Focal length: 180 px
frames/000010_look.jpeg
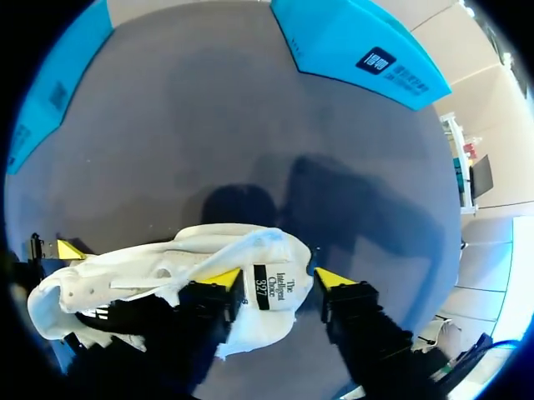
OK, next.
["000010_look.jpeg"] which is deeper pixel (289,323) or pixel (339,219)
pixel (339,219)

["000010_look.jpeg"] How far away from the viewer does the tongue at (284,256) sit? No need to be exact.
12 centimetres

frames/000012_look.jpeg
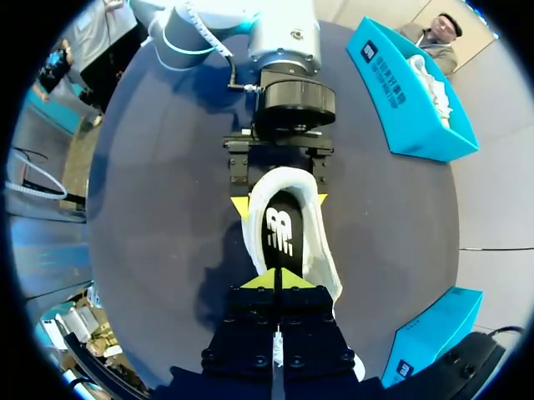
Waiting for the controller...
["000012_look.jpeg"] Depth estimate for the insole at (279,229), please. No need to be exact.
21 centimetres

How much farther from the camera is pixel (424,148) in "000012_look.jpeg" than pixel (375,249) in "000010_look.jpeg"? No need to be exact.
4 centimetres

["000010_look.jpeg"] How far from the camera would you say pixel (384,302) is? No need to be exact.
22 centimetres

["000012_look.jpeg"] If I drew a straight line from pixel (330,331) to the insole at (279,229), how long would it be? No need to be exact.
15 centimetres

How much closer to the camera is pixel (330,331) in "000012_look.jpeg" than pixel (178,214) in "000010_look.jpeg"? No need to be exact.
9 centimetres

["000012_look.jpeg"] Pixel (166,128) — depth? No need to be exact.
24 centimetres

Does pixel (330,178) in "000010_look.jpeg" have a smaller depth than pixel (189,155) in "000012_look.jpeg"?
yes

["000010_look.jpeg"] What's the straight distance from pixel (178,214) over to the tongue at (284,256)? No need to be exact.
11 centimetres

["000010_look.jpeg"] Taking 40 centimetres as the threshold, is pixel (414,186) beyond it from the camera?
no

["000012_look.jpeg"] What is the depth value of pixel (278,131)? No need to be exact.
18 centimetres

